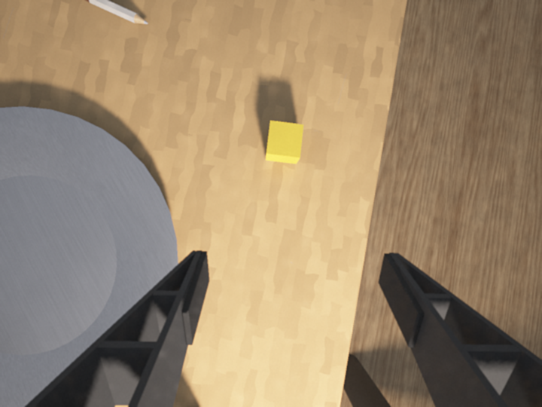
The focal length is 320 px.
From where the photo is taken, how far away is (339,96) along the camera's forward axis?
0.284 meters

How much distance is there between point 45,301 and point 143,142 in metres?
0.155

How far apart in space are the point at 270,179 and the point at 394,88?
1046 mm

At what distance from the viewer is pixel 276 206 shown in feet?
0.910

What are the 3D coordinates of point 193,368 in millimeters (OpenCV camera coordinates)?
(-66, 140, 268)

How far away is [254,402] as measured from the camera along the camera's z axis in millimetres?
268

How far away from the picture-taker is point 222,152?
278 millimetres

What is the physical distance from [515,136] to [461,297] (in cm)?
61.4

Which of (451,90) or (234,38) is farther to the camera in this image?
(451,90)

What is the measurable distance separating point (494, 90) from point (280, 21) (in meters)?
1.210

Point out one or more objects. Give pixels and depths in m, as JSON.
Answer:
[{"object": "plate", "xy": [70, 243], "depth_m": 0.265}, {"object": "block", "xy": [284, 142], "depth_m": 0.253}]

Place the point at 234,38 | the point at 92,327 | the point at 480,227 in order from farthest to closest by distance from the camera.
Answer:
the point at 480,227
the point at 234,38
the point at 92,327

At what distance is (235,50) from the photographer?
0.283 metres

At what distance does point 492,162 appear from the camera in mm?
1139

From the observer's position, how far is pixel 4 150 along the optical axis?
0.261 meters

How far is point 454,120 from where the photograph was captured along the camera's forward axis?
1141 mm

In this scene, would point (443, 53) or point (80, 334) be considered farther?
point (443, 53)

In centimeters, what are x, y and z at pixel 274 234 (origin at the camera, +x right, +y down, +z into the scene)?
(0.3, 2.7, 27.6)
